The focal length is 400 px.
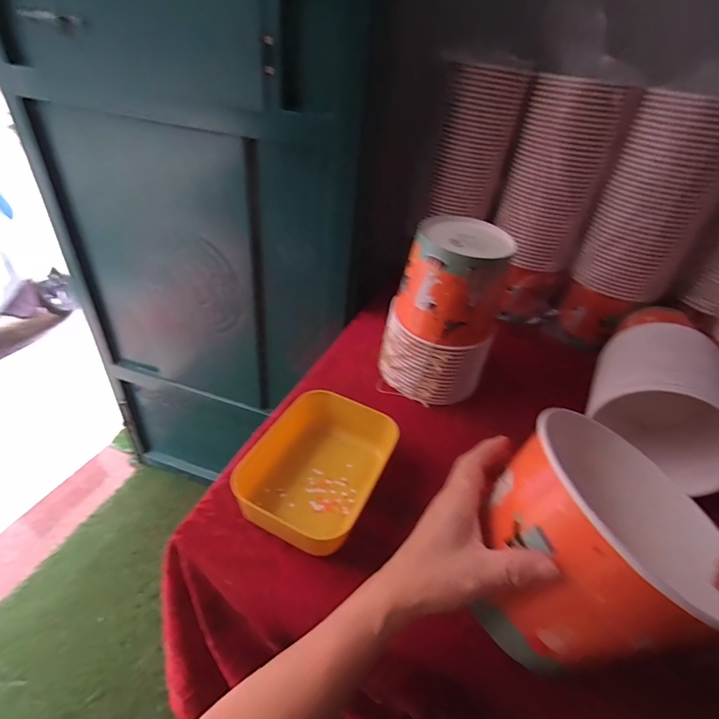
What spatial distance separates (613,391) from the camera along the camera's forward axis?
1.857ft

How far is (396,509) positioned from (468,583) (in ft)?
0.847

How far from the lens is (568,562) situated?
0.251 meters

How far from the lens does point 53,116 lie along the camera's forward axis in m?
0.792

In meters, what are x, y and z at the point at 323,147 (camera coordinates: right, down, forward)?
(-0.057, -0.336, 0.640)

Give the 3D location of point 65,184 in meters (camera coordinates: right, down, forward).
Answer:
(-0.641, -0.383, 0.879)

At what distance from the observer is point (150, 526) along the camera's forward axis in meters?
1.193

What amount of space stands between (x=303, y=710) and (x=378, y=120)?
2.835 feet

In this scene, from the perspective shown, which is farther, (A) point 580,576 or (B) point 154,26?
(B) point 154,26

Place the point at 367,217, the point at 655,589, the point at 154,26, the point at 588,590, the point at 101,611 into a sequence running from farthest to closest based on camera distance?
the point at 101,611 → the point at 367,217 → the point at 154,26 → the point at 588,590 → the point at 655,589

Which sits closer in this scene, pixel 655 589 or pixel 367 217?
pixel 655 589

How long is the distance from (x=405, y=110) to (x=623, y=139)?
0.369m

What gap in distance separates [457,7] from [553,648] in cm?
111.5

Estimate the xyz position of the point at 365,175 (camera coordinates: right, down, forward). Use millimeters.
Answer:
(12, -393, 861)

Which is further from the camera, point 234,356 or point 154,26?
point 234,356

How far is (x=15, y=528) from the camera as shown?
47.73 inches

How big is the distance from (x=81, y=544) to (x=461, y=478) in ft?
4.313

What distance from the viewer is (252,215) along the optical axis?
76.2 cm

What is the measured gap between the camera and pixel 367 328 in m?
0.742

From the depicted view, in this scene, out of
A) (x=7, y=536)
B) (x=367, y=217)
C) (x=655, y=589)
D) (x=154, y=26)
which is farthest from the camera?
(x=7, y=536)

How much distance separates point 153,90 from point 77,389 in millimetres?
1915

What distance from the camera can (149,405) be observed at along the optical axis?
49.66 inches

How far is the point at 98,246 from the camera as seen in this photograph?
944 millimetres
